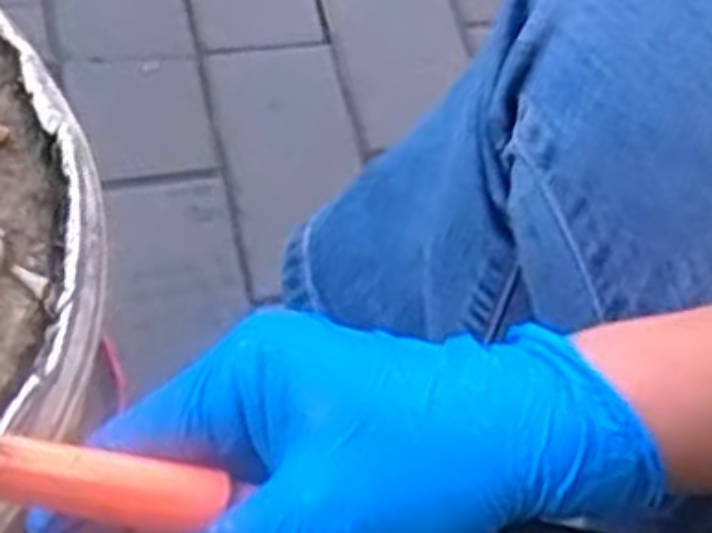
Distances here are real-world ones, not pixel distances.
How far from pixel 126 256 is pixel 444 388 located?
52.1 cm

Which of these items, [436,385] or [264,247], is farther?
[264,247]

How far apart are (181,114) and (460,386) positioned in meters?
0.57

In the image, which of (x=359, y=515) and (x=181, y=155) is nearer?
(x=359, y=515)

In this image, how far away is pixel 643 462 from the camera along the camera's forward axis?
13.57 inches

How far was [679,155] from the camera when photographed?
1.298ft

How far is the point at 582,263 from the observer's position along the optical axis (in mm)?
418

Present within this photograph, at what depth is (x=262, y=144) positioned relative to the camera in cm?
87.1

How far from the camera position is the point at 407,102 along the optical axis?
2.956ft

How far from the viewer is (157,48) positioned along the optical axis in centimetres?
90.2

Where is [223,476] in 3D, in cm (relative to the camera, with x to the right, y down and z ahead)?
(-3.7, 5.8, 35.8)

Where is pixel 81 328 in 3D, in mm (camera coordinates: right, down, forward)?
(-96, 22, 447)

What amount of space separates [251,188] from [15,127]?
0.40m

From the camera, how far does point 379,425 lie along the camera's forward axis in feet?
1.10

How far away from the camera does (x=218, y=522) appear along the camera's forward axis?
0.34m

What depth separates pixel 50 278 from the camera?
0.44 metres

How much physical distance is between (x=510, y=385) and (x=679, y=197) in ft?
0.31

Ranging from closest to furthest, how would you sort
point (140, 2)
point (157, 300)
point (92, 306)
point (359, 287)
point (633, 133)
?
point (633, 133) < point (92, 306) < point (359, 287) < point (157, 300) < point (140, 2)

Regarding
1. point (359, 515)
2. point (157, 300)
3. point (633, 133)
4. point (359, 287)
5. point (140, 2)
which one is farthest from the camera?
point (140, 2)

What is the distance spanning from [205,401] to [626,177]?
150 mm

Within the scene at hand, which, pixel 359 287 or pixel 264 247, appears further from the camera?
pixel 264 247

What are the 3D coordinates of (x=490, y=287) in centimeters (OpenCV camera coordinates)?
(4.8, 0.7, 47.1)

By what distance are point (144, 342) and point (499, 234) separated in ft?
1.32
